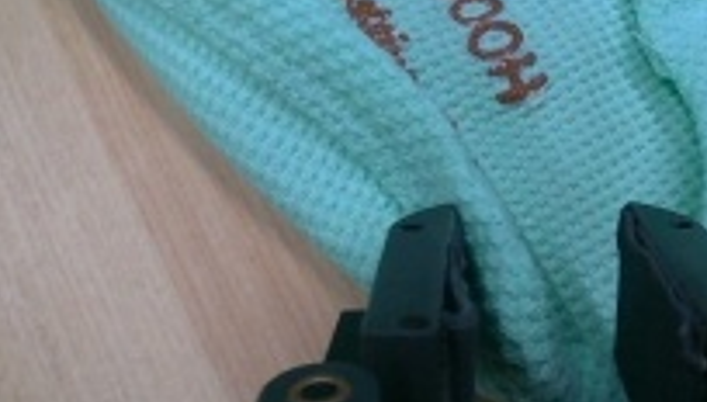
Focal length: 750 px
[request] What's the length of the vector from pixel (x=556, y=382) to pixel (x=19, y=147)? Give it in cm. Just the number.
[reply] 9.4
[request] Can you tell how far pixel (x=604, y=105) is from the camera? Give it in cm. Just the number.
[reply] 10.3
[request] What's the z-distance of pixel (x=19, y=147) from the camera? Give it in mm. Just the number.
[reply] 132
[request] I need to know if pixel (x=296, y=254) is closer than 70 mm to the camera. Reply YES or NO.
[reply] NO
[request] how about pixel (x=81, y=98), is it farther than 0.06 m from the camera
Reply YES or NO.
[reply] YES
